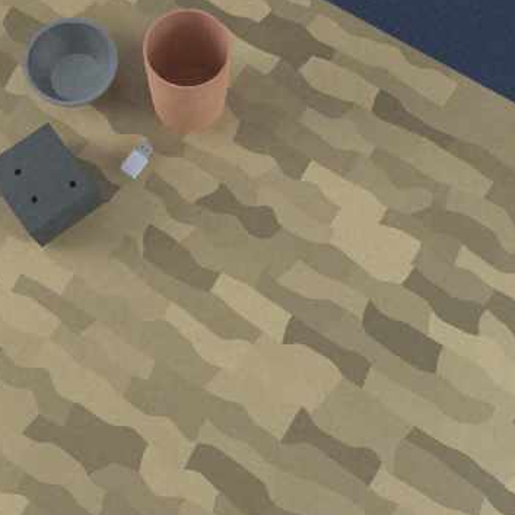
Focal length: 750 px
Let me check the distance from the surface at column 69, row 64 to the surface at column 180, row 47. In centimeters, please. 11.1 centimeters.
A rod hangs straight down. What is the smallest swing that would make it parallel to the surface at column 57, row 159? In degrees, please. 90 deg.
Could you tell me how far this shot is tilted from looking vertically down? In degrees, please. 12 deg.
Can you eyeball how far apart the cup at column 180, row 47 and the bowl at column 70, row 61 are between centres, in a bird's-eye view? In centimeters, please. 10.6 centimeters.
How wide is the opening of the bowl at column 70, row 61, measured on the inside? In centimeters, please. 7.6 centimeters.
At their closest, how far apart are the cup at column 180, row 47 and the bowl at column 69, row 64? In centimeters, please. 3.0 centimeters.
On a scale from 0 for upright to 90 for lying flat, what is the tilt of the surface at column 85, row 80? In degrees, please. 90 deg.
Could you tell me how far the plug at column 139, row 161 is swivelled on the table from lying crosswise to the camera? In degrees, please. 56 deg.
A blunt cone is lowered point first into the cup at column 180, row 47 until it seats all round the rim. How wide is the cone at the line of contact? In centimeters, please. 6.6 centimeters.
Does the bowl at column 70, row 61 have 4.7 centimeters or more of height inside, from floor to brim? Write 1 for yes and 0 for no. 0
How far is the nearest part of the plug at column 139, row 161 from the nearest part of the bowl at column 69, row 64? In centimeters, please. 5.4 centimeters.
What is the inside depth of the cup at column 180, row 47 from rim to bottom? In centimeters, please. 9.8 centimeters.
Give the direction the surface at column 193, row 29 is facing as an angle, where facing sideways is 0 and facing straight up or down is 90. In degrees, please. 1 deg.
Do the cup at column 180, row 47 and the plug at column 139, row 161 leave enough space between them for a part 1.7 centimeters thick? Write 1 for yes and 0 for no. 1
